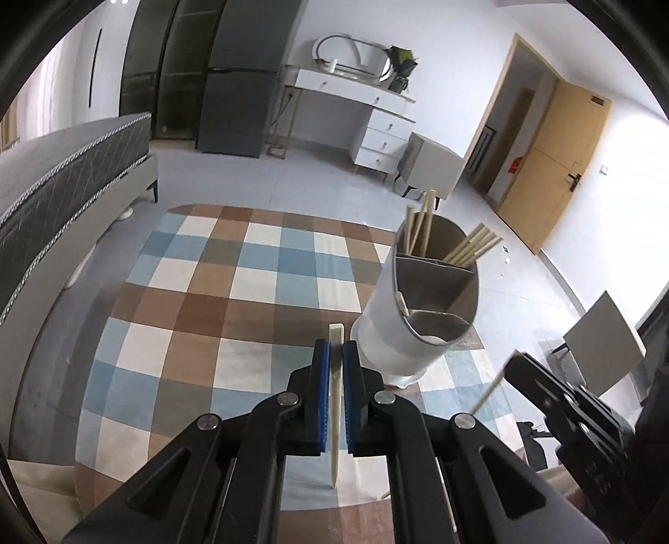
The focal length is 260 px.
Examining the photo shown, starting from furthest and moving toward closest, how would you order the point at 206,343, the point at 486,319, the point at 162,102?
the point at 162,102, the point at 486,319, the point at 206,343

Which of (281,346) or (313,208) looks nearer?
(281,346)

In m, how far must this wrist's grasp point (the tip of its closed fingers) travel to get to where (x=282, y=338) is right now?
0.19

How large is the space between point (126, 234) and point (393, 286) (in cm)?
105.7

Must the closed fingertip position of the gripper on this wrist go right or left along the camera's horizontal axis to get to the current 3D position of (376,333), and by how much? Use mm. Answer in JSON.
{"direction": "right", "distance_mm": 44}

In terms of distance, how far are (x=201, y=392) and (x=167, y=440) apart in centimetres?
6.7

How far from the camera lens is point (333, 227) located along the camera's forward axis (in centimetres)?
51.6

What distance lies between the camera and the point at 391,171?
5.947ft

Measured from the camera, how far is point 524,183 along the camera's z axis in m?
2.12

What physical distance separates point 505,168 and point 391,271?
11.501 ft

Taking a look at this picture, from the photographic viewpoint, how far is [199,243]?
14.89 inches

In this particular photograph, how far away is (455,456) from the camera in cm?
5.3

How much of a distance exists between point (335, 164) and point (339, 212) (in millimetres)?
799

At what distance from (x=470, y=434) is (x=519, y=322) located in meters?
1.43

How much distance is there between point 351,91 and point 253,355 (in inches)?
68.23

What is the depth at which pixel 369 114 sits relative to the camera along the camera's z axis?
1.51m

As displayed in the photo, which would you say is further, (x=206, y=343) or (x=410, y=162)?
(x=410, y=162)

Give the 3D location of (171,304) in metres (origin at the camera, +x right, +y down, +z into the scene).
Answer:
(-0.210, 0.024, 0.286)

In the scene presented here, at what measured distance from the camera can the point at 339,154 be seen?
2068 mm

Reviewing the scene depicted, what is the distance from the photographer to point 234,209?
1.545ft

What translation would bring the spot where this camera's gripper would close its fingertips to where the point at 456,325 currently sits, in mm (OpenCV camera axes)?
(128, 7, 116)

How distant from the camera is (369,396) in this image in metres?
0.08

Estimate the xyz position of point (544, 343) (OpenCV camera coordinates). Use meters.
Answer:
(1.176, 0.321, 1.058)

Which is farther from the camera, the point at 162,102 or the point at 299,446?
the point at 162,102

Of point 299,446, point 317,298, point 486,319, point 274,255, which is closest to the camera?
point 299,446

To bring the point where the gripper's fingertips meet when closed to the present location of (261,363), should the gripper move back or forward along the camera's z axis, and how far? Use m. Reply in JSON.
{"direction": "forward", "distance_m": 0.142}

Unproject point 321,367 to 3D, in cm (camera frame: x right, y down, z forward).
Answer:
(-0.5, 3.1, 9.5)
